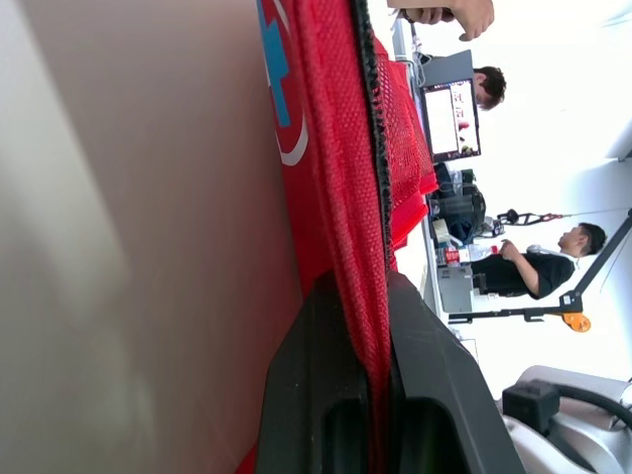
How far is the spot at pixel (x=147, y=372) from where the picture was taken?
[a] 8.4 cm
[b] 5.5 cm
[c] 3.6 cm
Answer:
[a]
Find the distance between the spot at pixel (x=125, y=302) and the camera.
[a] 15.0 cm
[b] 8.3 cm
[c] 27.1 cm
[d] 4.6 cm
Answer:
[b]
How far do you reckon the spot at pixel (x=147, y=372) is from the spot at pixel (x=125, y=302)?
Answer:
1.6 cm
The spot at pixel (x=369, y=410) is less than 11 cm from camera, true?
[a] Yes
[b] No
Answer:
[a]
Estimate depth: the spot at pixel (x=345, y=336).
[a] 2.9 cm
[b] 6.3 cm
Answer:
[b]
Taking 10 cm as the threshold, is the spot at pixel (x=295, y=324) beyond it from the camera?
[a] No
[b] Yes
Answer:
[a]
